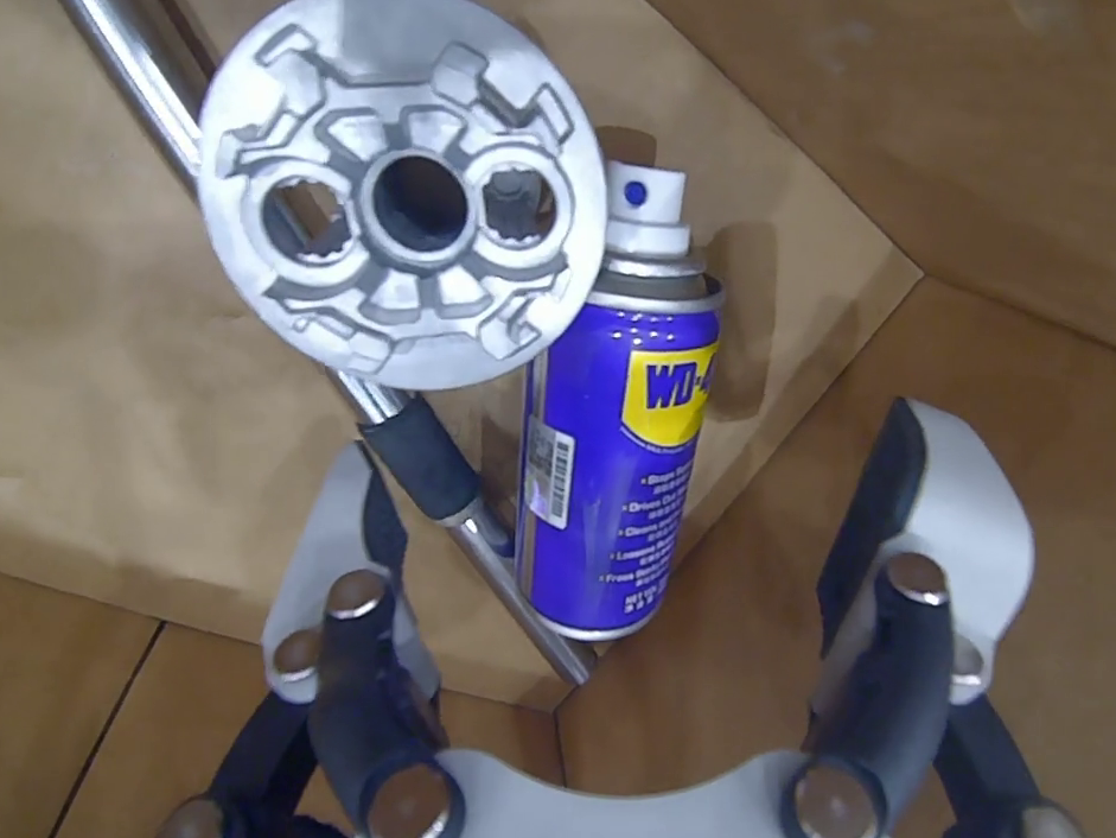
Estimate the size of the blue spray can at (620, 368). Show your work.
Actual size ≈ 11.7 cm
Endpoints: (566, 634), (661, 170)
Size in the image = √((661 - 566)² + (634 - 170)²) = 474 px
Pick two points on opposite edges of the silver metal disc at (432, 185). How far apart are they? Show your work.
Actual size ≈ 5.9 cm
Endpoints: (198, 185), (604, 185)
Size in the image = 604 - 198 = 406 px
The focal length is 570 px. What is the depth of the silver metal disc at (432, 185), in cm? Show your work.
Depth = focal length · actual size / size in the image = 570 · 5.9 / 406 = 8.3 cm
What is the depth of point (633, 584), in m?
0.150
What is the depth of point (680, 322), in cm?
12.1
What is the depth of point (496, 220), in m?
0.094
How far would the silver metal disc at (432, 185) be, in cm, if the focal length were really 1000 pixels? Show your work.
Depth = focal length · actual size / size in the image = 1000 · 5.9 / 406 = 14.5 cm
